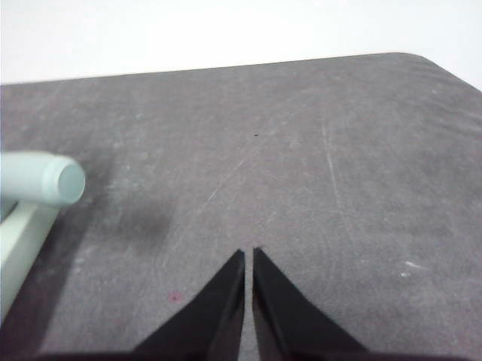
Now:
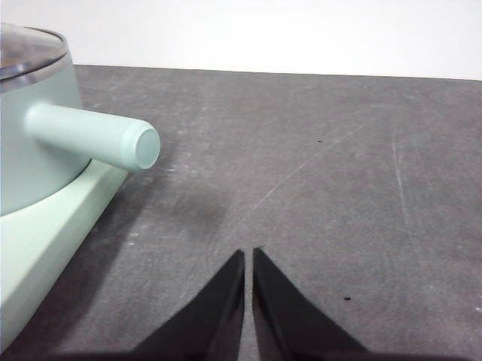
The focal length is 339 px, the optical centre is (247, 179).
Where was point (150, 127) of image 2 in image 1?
[69, 162]
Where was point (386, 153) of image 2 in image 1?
[318, 138]
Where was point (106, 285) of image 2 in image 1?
[57, 317]
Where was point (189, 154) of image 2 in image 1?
[128, 167]
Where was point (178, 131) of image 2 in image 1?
[114, 145]
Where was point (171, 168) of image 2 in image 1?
[110, 185]
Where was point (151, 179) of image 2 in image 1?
[90, 200]
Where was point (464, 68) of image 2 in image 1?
[383, 43]
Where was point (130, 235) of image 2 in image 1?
[76, 261]
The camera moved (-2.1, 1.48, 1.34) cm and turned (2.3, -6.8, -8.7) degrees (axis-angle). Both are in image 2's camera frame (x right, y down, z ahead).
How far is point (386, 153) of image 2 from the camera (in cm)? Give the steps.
Same point in image 1: (318, 138)
Lens distortion: small
Corrected for the turn = (318, 138) rotated by (-2.3, 6.8, 8.7) degrees = (365, 165)
Shift in x = 365 - 386 = -21 px
Pixels from centre = 365 - 247 = 118 px
Depth = (focal length × move right - pixels from centre × move ahead) / shift = (339 × (-2.1) - 118 × 1.34) / (-21) = (-711.9 - 158.12) / (-21) = -870.02 / (-21) = 41.4 cm
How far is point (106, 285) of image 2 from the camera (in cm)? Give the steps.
Same point in image 1: (57, 317)
Lens distortion: small
Corrected for the turn = (57, 317) rotated by (-2.3, 6.8, 8.7) degrees = (86, 298)
Shift in x = 86 - 106 = -20 px
Pixels from centre = 86 - 247 = -161 px
Depth = (focal length × move right - pixels from centre × move ahead) / shift = (339 × (-2.1) - (-161) × 1.34) / (-20) = (-711.9 - (-215.74)) / (-20) = -496.16 / (-20) = 24.8 cm
